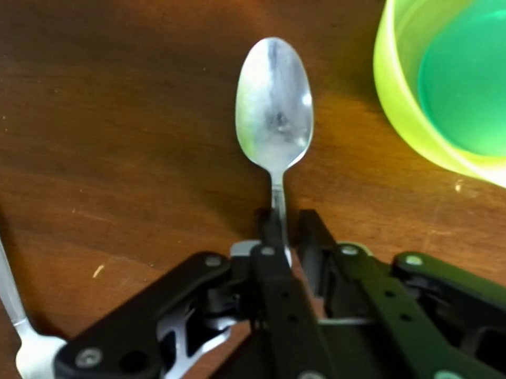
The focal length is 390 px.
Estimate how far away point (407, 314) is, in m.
0.089
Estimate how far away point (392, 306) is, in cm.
9.2
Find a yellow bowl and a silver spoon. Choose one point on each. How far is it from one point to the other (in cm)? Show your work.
Yellow bowl: at (415, 19), depth ≈ 17.2 cm
Silver spoon: at (274, 100), depth ≈ 16.4 cm
Difference across the image ≈ 7.4 cm
Depth difference = 17.2 - 16.4 = 0.8 cm
Distance = √(difference across the image² + depth difference²) = √(7.4² + 0.8²) = 7.4 cm
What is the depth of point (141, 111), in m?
0.178
